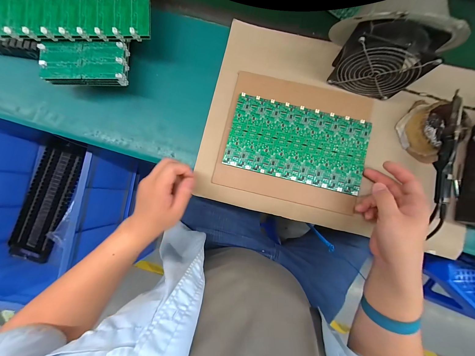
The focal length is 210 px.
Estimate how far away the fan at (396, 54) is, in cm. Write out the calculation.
Edges: (333, 61), (442, 60)
True span ~ 17.4 cm
Span in the image = sqrt((442 - 333)**2 + (61 - 60)**2) = 109 px
Depth = focal length * true span / span in the image = 210 * 17.4 / 109 = 33.5 cm
